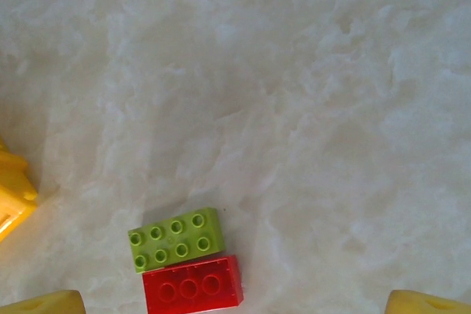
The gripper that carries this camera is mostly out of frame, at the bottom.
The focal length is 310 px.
**Question:** From the wrist camera, does the studs-up green lego located at (x=191, y=235) show up left or right of the gripper?
a: left
b: right
**Answer:** a

**Question:** Depth reading at the studs-up green lego located at (x=191, y=235)?
a: 0.209 m
b: 0.132 m
**Answer:** a

